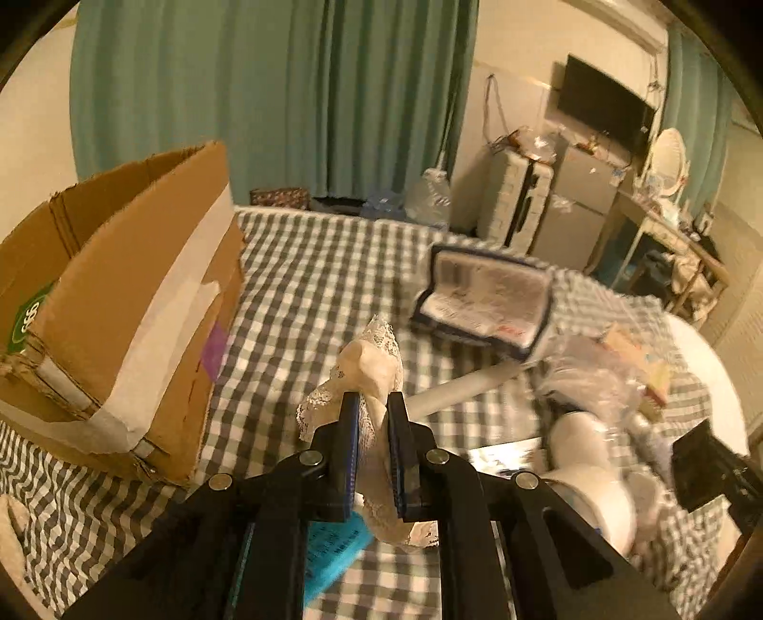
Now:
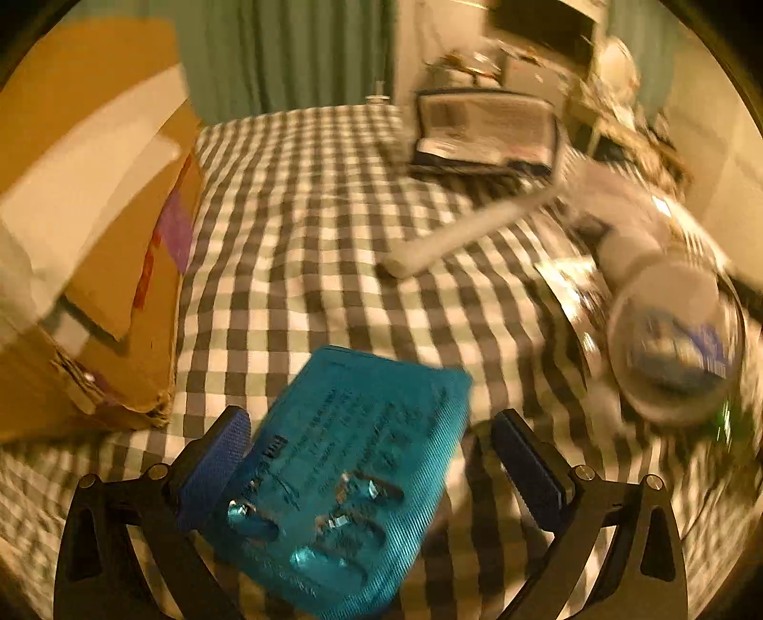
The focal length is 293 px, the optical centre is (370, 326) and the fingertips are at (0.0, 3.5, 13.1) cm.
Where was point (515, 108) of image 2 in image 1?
[517, 281]
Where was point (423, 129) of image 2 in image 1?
[432, 281]
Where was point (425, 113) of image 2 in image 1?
[436, 268]
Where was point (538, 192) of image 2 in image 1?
[515, 365]
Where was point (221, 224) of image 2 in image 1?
[249, 343]
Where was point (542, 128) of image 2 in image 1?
[536, 304]
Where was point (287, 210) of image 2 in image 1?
[301, 347]
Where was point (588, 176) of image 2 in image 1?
[569, 348]
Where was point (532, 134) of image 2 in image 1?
[525, 308]
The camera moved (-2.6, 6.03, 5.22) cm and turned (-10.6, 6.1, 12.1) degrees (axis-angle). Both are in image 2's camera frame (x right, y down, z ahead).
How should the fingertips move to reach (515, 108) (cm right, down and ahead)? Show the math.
Same point in image 1: (517, 281)
Lens distortion: too large to triangulate
Depth by eye ≈ 13.9 cm
Right of the camera ≈ 9.9 cm
Down from the camera ≈ -14.8 cm
Offset = (right, down, depth) − fingertips = (9.9, -14.8, 13.9) − (0.0, 3.5, 13.1) = (9.9, -18.3, 0.8) cm
Between the fingers? no
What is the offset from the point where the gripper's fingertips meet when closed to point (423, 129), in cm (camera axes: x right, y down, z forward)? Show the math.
Same point in image 1: (432, 281)
Lens distortion: too large to triangulate
Depth by eye ≈ 18.3 cm
Right of the camera ≈ 4.0 cm
Down from the camera ≈ -14.9 cm
Offset = (right, down, depth) − fingertips = (4.0, -14.9, 18.3) − (0.0, 3.5, 13.1) = (4.0, -18.4, 5.2) cm
Between the fingers? no
